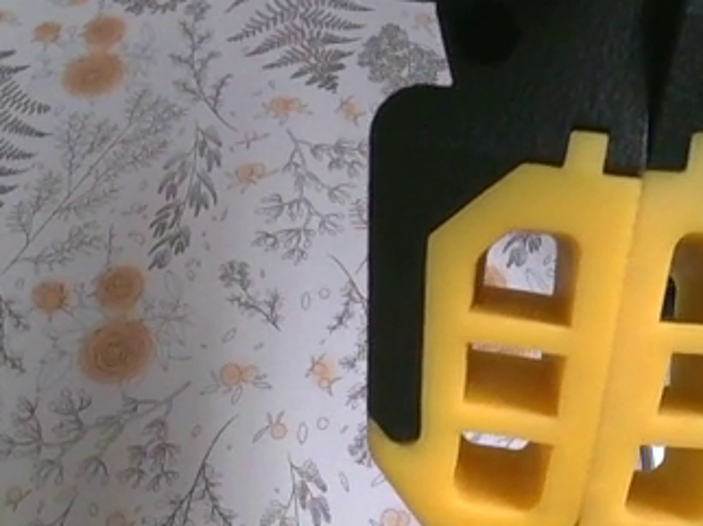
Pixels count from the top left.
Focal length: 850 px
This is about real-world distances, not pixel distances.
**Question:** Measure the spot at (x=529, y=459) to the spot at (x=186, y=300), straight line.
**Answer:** 39.8 cm

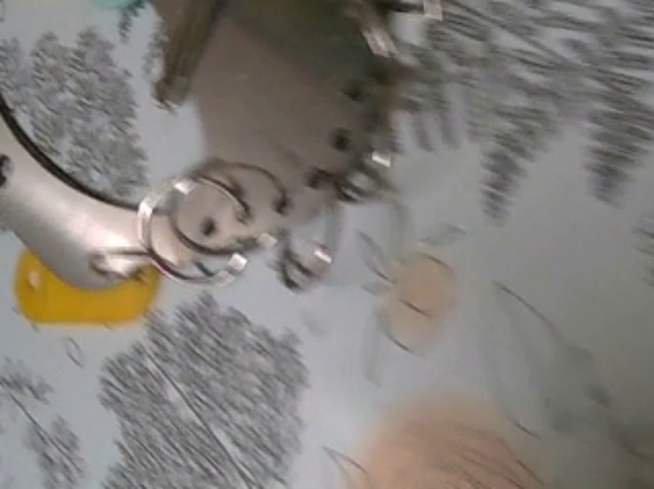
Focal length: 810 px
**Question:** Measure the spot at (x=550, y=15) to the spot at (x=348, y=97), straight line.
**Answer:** 3.9 cm

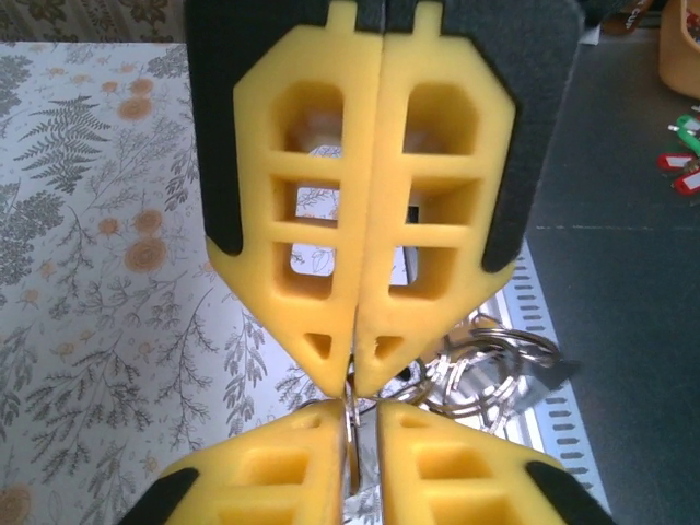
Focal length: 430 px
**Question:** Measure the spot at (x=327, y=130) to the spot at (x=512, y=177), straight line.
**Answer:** 3.2 cm

